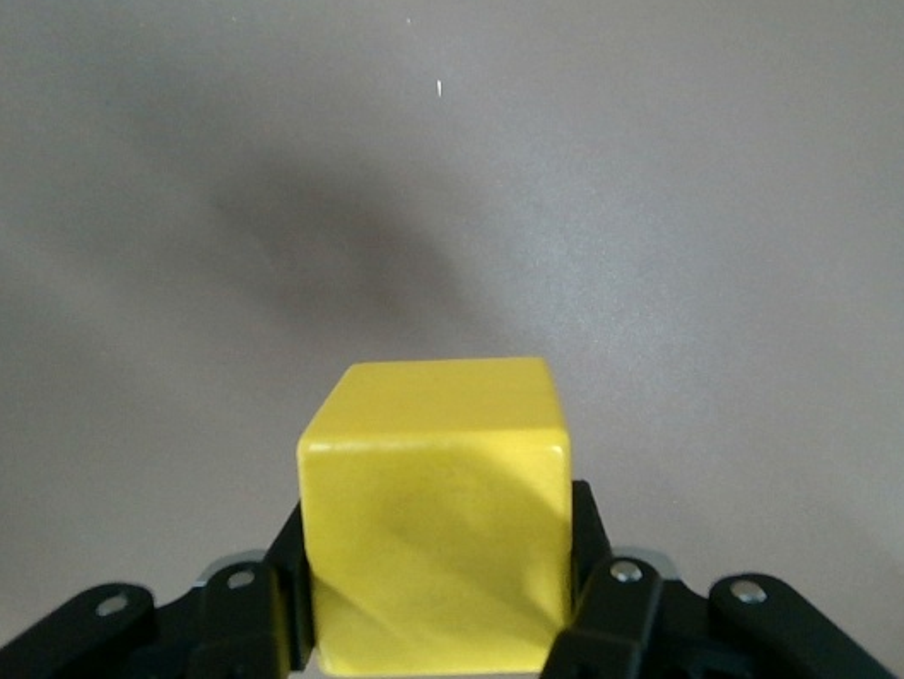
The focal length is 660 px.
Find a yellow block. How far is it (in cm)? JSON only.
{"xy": [438, 474], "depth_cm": 11.8}
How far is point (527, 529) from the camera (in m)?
0.12
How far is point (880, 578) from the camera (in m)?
0.32
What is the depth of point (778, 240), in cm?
29.8
